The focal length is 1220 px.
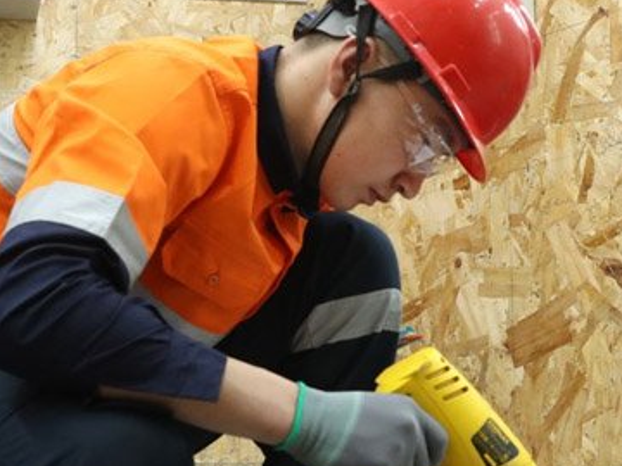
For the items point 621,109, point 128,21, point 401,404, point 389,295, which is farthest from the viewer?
point 128,21

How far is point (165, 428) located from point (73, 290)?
24 centimetres

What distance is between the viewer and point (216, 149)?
1.43 m

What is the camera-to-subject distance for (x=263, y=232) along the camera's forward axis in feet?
5.17

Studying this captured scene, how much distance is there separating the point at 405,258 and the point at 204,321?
249 centimetres

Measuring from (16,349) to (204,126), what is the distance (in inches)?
13.1

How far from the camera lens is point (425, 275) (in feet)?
12.9

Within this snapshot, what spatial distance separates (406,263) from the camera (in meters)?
4.03

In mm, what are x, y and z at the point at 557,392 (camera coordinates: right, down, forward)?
(707, 459, 3466)

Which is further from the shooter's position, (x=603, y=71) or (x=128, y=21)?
(x=128, y=21)

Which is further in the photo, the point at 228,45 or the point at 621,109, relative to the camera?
the point at 621,109

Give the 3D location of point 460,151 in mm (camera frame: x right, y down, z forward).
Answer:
(196, -107, 1602)

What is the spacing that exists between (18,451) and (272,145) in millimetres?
477

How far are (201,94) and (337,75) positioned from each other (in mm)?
202

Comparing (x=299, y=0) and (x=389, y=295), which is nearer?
(x=389, y=295)

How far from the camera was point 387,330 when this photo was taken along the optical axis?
5.53 ft

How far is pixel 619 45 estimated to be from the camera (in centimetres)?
345

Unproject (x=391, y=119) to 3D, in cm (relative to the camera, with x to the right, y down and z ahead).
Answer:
(10, -14, 154)

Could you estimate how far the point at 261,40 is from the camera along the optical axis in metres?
4.24

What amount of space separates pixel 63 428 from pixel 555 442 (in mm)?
2346

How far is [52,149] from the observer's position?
1.32m

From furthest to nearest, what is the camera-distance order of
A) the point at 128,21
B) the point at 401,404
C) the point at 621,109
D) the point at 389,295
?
the point at 128,21 > the point at 621,109 > the point at 389,295 > the point at 401,404

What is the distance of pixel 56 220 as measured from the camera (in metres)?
1.26
